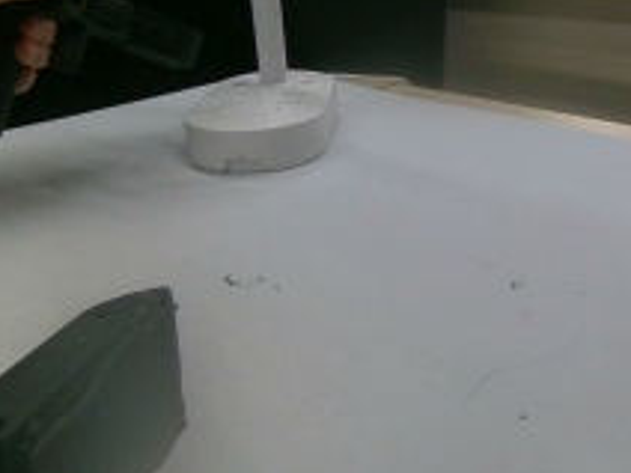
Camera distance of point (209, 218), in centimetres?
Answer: 37.3 centimetres.
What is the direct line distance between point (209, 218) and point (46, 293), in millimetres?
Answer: 94 millimetres.
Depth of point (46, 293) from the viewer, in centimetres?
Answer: 31.4 centimetres.
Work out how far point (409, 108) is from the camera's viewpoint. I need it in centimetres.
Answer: 55.2 centimetres.
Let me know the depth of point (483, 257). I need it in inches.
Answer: 11.9 inches.
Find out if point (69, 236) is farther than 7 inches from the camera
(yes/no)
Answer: Yes.
